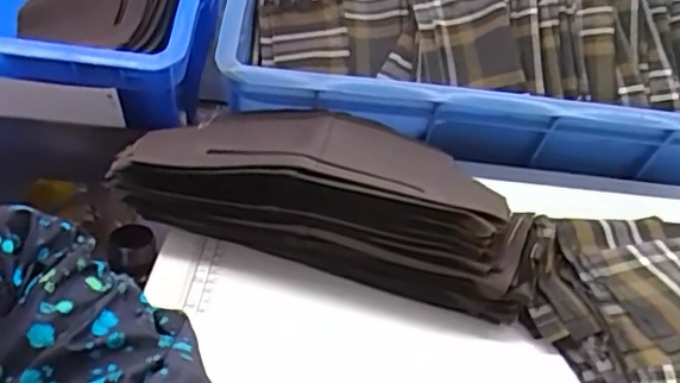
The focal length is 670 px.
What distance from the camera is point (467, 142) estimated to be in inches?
25.73

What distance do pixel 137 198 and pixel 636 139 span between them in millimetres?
465

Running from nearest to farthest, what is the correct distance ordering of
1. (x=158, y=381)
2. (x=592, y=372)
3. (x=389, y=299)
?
(x=158, y=381) → (x=592, y=372) → (x=389, y=299)

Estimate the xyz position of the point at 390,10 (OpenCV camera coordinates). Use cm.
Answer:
(5.6, -20.1, 74.3)

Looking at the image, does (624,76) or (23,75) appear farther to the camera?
(624,76)

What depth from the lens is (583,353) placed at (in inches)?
17.20

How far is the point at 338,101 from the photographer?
620 mm

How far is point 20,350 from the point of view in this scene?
0.300 m

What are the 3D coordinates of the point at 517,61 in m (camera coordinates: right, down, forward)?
(0.179, -0.131, 0.678)

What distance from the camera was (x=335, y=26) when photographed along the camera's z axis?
2.268ft

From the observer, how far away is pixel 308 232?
0.452m

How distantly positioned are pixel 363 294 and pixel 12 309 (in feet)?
0.780

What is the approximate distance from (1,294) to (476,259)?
281mm

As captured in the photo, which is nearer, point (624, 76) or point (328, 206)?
point (328, 206)

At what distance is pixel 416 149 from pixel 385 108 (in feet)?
0.221

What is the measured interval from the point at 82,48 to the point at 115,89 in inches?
1.72

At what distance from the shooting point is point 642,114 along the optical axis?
63.1cm

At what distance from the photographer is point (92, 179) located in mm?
651

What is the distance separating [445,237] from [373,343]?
0.292ft

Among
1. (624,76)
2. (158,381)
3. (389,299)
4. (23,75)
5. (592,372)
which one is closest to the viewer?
(158,381)

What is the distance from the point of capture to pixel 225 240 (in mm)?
496

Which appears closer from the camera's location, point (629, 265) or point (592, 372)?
point (592, 372)

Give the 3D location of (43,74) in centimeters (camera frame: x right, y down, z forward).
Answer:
(-26.3, -10.4, 59.6)
